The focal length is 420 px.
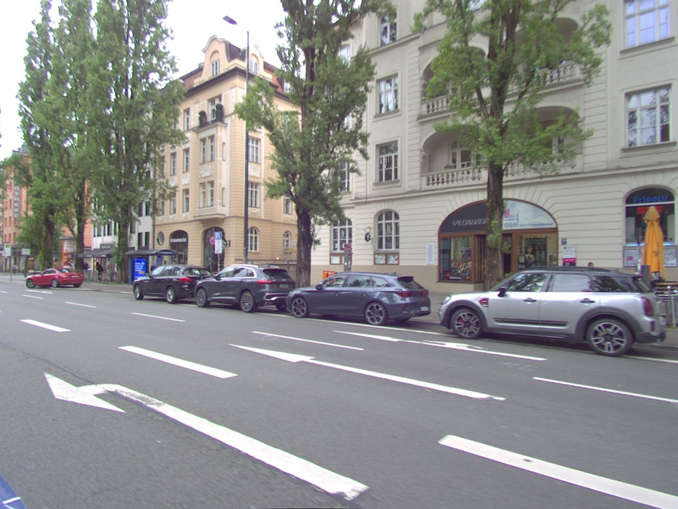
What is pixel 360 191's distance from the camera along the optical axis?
26.1 m

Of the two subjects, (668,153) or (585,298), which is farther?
(668,153)

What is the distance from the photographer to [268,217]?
1532 inches

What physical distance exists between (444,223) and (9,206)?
78.9m

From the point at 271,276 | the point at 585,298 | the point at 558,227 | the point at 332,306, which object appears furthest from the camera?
the point at 558,227

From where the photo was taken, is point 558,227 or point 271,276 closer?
point 271,276

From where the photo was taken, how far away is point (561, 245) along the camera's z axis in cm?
1947

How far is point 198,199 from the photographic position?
3800cm

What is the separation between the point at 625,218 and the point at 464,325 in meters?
12.9

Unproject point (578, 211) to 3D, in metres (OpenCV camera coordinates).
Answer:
(10.41, -1.84, 19.12)

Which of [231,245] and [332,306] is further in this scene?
[231,245]

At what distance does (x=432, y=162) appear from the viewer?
24820 mm

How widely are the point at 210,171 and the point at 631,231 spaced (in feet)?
100

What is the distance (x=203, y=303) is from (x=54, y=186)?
1128 inches

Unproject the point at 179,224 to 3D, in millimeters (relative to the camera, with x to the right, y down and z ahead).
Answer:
(-15940, -2895, 41329)

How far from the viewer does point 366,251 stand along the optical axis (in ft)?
84.7

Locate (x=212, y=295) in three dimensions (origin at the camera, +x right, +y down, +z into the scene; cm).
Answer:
(-470, 146, 1540)

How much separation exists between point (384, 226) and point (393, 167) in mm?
6205

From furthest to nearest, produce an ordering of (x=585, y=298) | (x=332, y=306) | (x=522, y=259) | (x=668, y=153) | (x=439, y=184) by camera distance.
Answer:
(x=439, y=184) > (x=522, y=259) > (x=668, y=153) > (x=332, y=306) > (x=585, y=298)

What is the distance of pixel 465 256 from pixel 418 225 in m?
3.01

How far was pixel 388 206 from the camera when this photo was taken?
24.9m

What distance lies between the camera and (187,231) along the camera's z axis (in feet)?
133

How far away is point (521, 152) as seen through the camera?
553 inches
